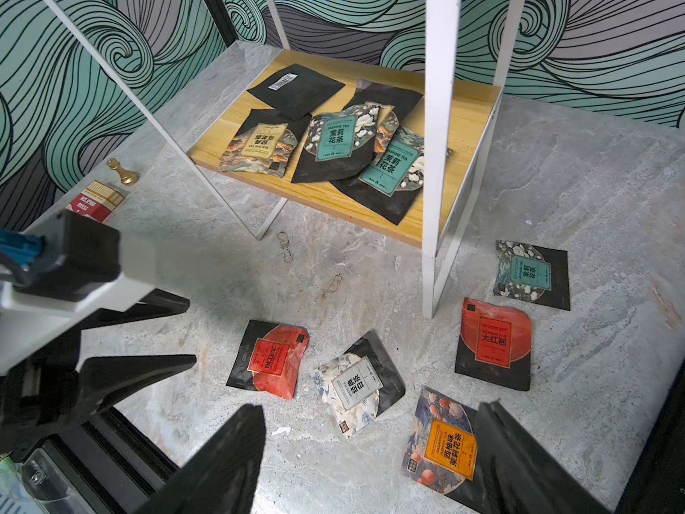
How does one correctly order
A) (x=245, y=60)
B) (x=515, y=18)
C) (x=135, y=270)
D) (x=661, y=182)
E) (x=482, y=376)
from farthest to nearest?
(x=245, y=60) > (x=661, y=182) > (x=482, y=376) > (x=515, y=18) > (x=135, y=270)

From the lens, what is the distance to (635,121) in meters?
0.418

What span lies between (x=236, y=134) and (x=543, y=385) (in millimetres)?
422

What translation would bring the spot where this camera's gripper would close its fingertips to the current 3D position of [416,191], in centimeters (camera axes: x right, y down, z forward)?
(5.6, -10.2, 14.5)

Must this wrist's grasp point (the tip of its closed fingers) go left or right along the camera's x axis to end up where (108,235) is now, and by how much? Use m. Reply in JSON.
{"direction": "left", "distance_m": 0.138}

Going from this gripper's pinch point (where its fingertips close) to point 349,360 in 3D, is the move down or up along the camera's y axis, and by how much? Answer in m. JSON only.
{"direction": "down", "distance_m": 0.066}

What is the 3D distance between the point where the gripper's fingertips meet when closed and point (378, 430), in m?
0.260

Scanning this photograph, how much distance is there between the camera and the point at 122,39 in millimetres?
644

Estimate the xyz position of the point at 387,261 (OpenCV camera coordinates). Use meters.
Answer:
(0.065, 0.005, 0.401)

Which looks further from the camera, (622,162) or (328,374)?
(622,162)

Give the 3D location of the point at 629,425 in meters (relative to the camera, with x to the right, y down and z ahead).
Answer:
(0.285, 0.156, 0.266)

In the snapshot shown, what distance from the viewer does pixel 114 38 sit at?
0.632 metres

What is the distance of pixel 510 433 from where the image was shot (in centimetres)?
7.8

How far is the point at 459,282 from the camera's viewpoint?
365 millimetres

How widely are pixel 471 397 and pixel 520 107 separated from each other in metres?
0.452

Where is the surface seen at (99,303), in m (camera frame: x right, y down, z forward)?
(-0.135, 0.024, 0.173)

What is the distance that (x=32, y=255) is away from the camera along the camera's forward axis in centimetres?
15.3

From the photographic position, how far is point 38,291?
0.513 feet

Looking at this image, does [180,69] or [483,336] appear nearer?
[483,336]

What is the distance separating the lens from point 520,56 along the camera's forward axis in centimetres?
47.8

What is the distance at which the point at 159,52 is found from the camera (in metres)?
0.706

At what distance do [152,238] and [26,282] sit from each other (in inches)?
15.35

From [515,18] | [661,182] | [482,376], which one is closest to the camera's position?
[515,18]

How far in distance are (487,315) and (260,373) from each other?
0.936 ft

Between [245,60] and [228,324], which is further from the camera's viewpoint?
[245,60]

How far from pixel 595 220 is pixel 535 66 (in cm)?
28.9

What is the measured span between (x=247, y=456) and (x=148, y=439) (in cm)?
38.3
